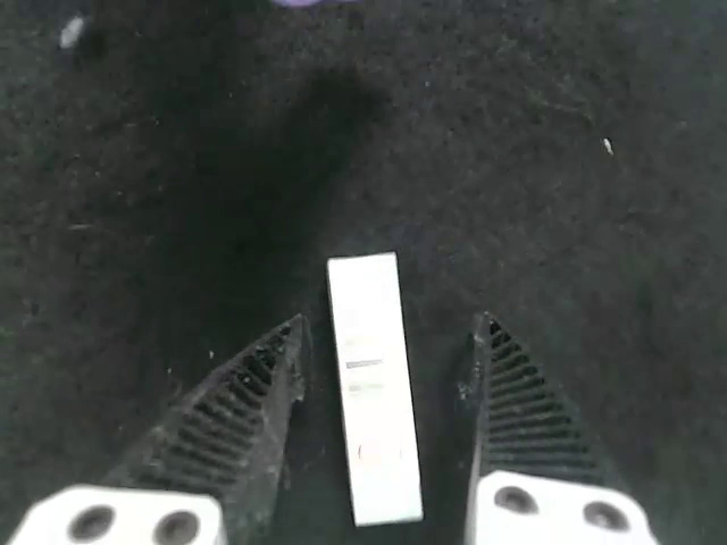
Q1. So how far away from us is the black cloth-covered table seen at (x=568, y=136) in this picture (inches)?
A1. 5.9

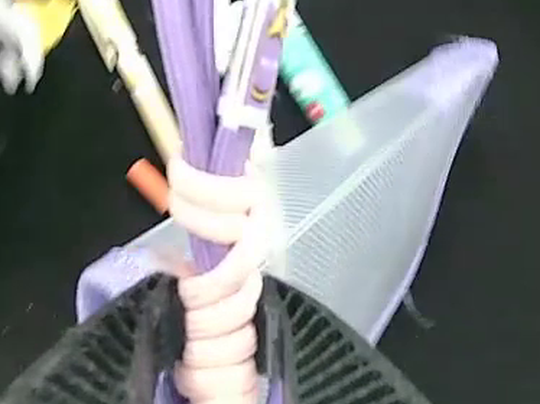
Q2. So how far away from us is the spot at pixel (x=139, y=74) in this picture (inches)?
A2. 12.4

